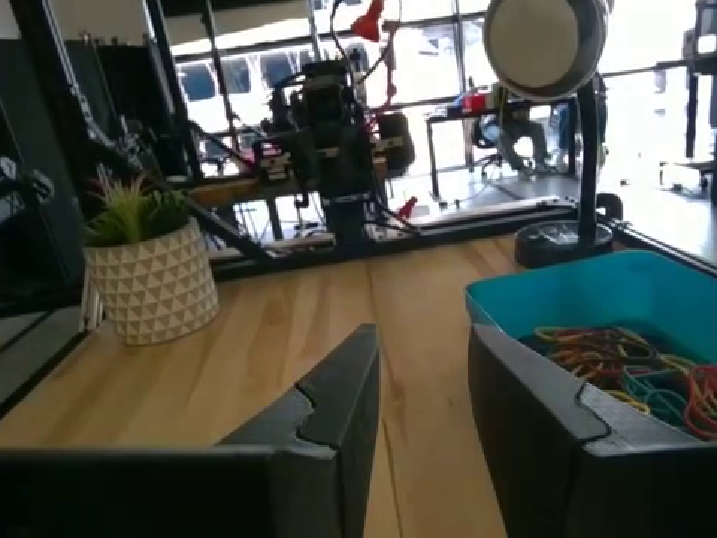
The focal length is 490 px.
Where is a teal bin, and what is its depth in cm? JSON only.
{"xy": [632, 290], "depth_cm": 46.6}
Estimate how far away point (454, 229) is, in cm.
78.1
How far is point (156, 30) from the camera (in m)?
3.10
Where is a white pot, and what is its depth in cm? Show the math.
Pixel: (151, 275)
Endpoints: (142, 242), (168, 339)
Span in the image = √((168 - 142)² + (339 - 242)²) = 100 px
Actual span ≈ 11.8 cm
Distance from the camera = focal length × actual span / span in the image = 490 × 11.8 / 100 = 57.8 cm
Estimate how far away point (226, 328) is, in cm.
58.9
